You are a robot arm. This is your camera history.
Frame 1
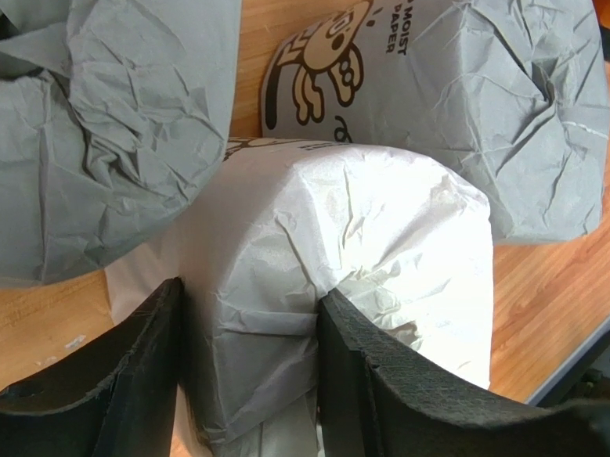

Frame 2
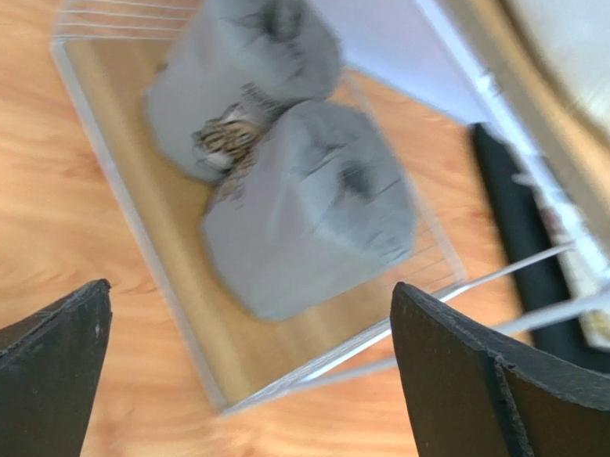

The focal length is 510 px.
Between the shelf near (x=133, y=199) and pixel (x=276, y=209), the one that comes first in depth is pixel (x=276, y=209).
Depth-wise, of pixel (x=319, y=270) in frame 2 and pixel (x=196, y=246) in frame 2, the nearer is pixel (x=319, y=270) in frame 2.
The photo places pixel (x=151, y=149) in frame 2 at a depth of 14.4 in.
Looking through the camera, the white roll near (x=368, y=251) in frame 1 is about 5.2 in away.
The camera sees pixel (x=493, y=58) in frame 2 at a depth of 7.0 in.
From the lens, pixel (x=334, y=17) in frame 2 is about 22.8 in away.
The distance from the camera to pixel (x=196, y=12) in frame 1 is 3.7 in.
